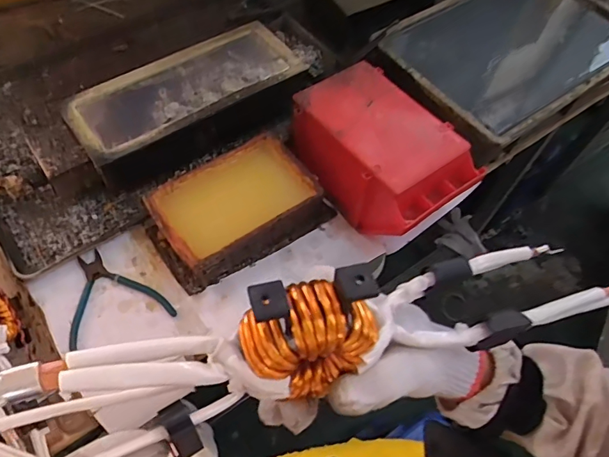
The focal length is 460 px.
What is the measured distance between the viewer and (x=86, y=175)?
0.616m

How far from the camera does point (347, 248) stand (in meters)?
0.637

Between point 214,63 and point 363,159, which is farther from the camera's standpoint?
point 214,63

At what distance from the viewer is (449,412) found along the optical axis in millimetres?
337

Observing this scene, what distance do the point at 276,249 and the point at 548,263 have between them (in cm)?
140.1

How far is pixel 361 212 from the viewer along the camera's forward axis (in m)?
0.614

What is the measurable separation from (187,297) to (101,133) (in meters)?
0.279

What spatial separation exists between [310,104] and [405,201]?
0.604 ft

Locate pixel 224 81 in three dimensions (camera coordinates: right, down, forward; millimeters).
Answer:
(-118, -217, 684)

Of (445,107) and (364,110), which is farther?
(445,107)

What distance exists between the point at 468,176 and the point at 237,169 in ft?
1.005

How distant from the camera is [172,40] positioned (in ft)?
2.750

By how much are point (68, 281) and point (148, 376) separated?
0.401 meters

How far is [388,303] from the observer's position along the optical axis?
27.9 centimetres

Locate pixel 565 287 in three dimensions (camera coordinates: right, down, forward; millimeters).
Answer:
(921, 210, 1657)

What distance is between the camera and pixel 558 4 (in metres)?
2.125

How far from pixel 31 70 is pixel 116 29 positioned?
17.2 centimetres

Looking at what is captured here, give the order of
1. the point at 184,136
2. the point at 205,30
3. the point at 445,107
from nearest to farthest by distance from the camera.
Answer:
1. the point at 184,136
2. the point at 445,107
3. the point at 205,30

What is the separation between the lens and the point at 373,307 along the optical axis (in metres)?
0.277

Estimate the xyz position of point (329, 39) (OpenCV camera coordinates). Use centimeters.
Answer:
(4.8, -36.1, 89.0)

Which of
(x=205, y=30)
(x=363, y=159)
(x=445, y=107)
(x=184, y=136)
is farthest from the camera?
(x=205, y=30)

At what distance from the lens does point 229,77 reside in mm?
688

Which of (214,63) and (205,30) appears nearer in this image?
(214,63)
